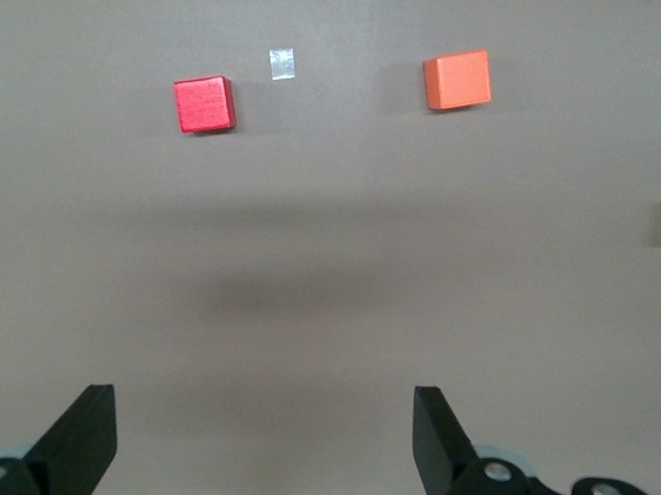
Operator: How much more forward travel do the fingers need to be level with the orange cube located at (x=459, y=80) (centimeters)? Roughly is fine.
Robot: Approximately 33 centimeters.
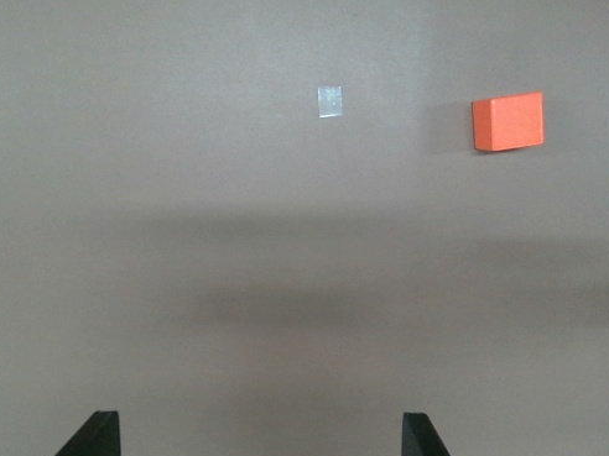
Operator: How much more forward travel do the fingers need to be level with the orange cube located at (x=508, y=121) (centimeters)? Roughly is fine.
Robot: Approximately 30 centimeters.
